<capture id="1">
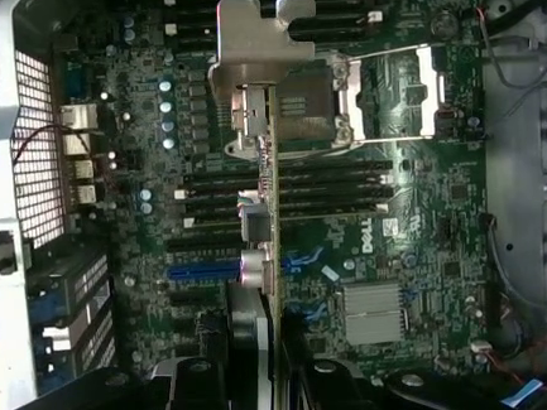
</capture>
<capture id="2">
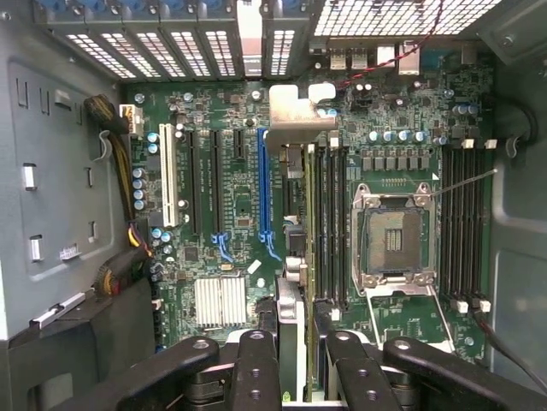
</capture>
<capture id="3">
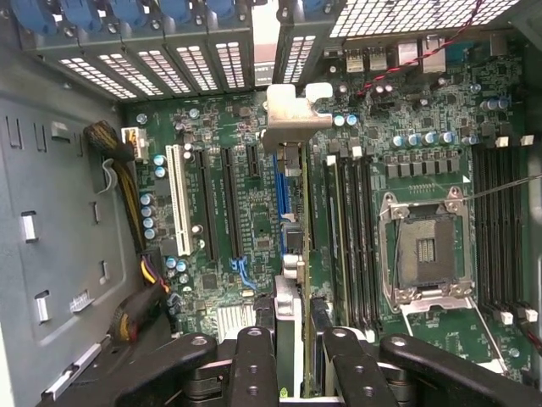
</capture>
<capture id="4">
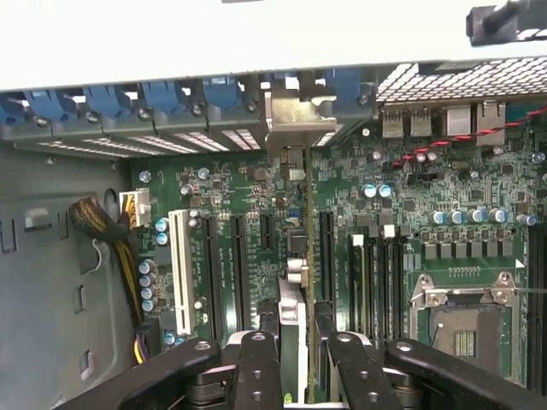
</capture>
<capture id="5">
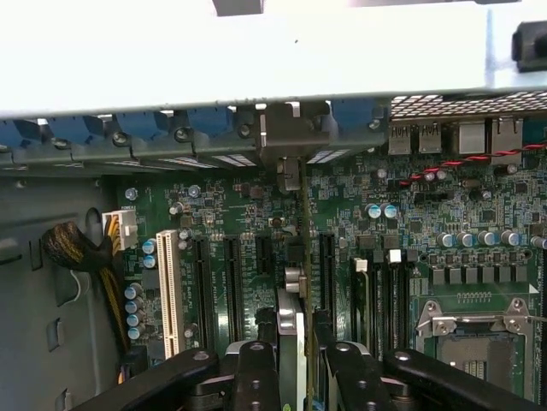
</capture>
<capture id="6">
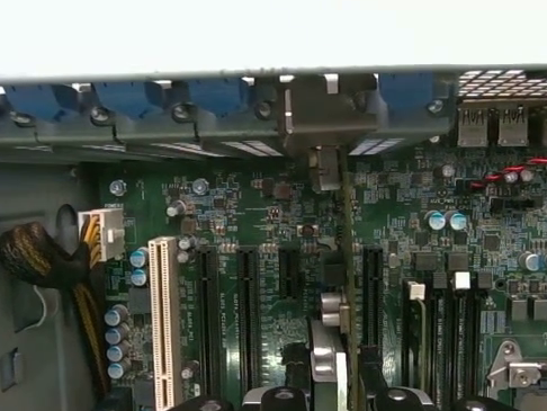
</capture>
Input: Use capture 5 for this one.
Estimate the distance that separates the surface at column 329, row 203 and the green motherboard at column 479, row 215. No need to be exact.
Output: About 10 cm, straight-line.
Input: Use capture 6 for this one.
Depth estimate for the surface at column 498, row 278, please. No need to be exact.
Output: That's 21 cm.
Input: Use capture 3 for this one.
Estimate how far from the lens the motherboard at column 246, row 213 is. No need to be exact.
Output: I'd say 27 cm.
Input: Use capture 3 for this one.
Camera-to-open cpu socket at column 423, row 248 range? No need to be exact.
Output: The camera is 28 cm from the open cpu socket at column 423, row 248.
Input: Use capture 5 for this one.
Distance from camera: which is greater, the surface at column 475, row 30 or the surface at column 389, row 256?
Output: The surface at column 389, row 256 lies farther out.
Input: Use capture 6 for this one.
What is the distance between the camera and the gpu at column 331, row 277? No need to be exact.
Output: Looks like 21 cm.
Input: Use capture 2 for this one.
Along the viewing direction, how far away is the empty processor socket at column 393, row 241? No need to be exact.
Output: The empty processor socket at column 393, row 241 sits about 30 cm away.
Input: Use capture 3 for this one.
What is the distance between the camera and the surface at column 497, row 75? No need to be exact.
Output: The surface at column 497, row 75 sits about 27 cm away.
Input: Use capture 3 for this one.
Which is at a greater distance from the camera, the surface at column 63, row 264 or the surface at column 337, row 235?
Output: That's the surface at column 337, row 235.
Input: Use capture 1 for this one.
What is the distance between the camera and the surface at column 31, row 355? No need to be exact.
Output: 22 cm from the camera.
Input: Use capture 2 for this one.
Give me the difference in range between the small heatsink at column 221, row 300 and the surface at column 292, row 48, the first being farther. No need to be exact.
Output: Just about 7 cm.
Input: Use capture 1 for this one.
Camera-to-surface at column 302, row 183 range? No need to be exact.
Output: It's roughly 37 cm from the lens.
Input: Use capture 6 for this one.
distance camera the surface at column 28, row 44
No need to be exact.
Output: About 7 cm from the camera.
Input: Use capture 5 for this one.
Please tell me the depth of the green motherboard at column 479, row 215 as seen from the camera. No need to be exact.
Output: 21 cm from the camera.
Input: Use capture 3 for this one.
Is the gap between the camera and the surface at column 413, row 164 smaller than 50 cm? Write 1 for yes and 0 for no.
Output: 1
